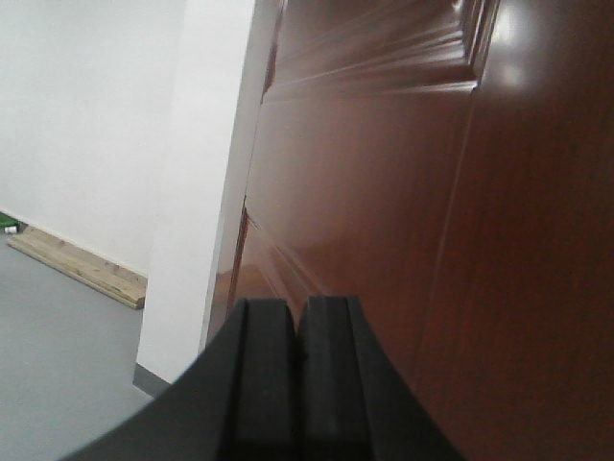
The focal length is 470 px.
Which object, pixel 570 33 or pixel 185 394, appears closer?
pixel 185 394

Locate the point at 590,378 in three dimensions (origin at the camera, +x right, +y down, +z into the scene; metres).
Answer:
(0.090, 0.052, 0.148)

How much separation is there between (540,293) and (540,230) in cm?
2.2

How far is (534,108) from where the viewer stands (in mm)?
175

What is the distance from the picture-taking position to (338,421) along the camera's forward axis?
7.3 cm

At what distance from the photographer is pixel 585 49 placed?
161 mm

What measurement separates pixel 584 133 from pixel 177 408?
6.03 inches

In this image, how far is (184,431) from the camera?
0.065m

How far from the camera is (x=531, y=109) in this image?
0.177m

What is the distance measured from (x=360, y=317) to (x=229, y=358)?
1.22 inches

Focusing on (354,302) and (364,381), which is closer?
(364,381)

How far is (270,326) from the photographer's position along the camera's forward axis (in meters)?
0.097

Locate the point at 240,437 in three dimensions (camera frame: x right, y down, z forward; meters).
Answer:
(-0.008, 0.033, 0.070)

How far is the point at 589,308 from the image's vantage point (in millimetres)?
150

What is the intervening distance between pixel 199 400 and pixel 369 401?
1.04 inches

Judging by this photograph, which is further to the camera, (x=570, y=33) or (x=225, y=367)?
(x=570, y=33)

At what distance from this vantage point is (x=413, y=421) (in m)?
0.070

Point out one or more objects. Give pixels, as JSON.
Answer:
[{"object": "glossy brown door", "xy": [403, 192]}]
